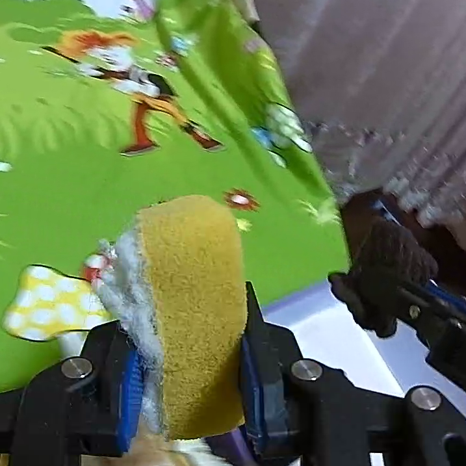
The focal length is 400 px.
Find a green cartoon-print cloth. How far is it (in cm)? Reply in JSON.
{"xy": [95, 90], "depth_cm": 41.7}
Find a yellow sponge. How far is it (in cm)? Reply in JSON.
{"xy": [175, 284], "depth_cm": 9.4}
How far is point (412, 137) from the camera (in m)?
1.386
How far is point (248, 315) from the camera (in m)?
0.100
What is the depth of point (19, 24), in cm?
47.1
